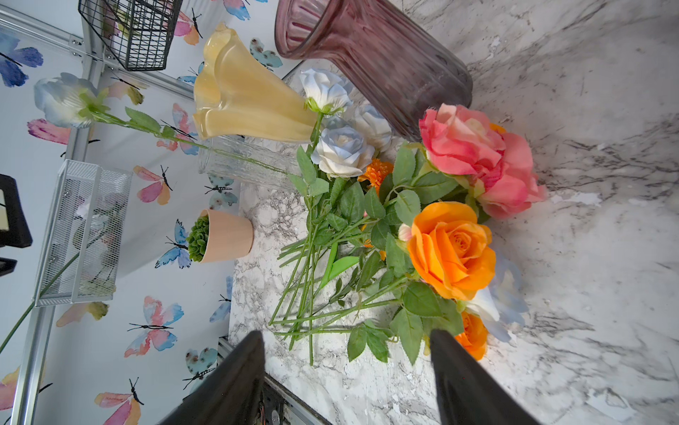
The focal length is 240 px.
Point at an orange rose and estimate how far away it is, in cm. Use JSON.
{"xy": [451, 254], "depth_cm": 19.0}
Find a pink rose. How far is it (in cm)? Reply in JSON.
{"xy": [463, 145], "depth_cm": 20.3}
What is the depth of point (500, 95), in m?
0.269
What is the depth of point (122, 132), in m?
0.664
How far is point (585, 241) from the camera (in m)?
0.207
